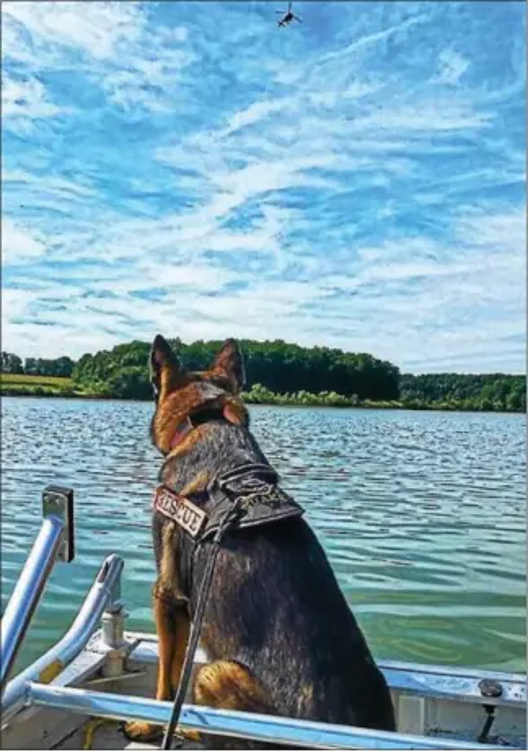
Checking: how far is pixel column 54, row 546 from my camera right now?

189.9 cm

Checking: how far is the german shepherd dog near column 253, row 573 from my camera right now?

233.4 cm

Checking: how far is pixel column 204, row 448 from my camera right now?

261.4 cm

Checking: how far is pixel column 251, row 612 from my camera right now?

232.1 cm

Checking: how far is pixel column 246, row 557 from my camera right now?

235.0 cm

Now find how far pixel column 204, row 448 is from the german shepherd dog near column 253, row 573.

36.8 cm

